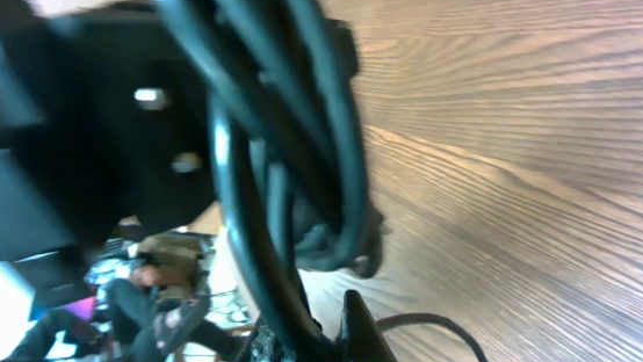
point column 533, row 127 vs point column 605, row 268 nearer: point column 605, row 268
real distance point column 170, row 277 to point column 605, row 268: 3647 mm
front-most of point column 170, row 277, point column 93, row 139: point column 93, row 139
